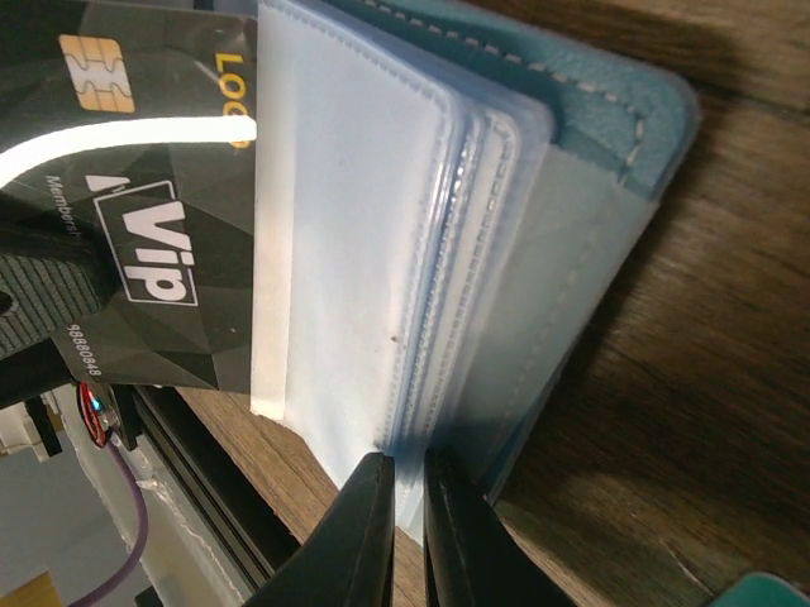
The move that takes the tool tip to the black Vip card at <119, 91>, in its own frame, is 4.8 centimeters to the left, 6.9 centimeters up and 1.4 centimeters forward.
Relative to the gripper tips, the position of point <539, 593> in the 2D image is lower.
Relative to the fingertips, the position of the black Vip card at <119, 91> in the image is higher.
